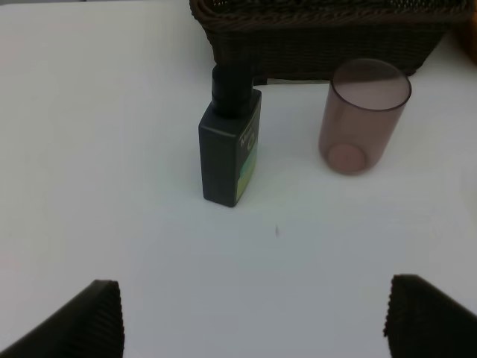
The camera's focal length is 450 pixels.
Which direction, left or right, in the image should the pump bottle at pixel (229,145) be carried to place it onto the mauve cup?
right

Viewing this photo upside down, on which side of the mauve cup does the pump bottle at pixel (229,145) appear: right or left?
right

